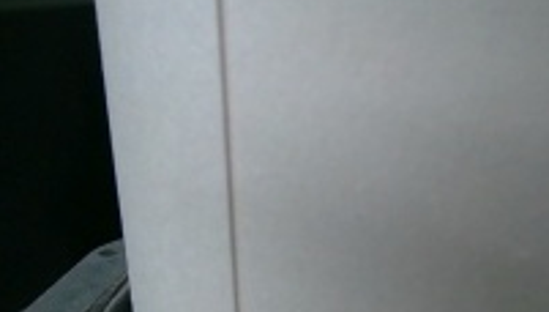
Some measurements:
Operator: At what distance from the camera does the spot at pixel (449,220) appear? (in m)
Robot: Approximately 0.048m.
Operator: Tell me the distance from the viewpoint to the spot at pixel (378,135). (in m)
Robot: That's 0.048m.
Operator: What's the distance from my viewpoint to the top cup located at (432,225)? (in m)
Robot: Maybe 0.048m.
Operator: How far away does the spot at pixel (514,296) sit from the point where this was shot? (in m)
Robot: 0.048m, roughly.
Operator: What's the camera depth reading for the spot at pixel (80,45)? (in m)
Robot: About 1.319m.
